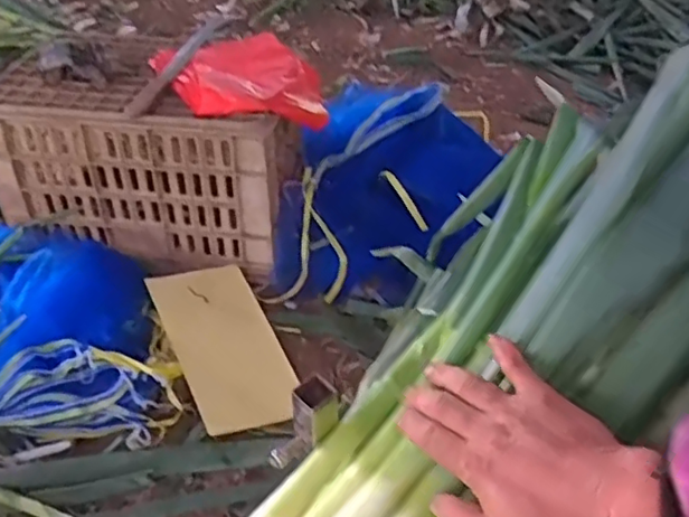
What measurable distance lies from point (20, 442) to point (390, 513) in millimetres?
680

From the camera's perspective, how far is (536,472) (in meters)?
0.38

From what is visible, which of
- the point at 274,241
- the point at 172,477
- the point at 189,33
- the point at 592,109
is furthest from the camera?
the point at 189,33

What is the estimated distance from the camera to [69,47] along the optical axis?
110.8 cm

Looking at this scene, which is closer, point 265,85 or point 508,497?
point 508,497

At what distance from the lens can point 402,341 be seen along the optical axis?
0.58 m

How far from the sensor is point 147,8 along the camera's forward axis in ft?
7.14

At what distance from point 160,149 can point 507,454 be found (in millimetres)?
792

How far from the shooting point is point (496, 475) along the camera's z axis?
1.297 feet

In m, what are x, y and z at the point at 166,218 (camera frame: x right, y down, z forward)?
(-0.299, -0.067, 1.115)

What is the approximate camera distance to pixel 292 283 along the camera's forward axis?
112.7 cm

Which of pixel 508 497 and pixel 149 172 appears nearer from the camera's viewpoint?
pixel 508 497

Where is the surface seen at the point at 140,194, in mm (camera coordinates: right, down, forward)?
(-334, -105, 1088)

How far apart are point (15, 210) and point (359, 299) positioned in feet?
2.00

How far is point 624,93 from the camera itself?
5.797 feet

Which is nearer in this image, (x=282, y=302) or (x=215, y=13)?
(x=282, y=302)

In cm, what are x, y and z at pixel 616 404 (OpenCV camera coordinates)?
(17.1, 9.2, 41.8)

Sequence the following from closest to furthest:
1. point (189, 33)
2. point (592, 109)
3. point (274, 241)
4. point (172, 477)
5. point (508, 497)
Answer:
1. point (508, 497)
2. point (172, 477)
3. point (274, 241)
4. point (592, 109)
5. point (189, 33)

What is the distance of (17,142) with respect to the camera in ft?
3.45

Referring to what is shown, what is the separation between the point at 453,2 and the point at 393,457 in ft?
6.33

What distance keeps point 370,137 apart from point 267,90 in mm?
267

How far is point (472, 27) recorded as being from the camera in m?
2.04

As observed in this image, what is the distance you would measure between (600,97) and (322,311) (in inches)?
45.81
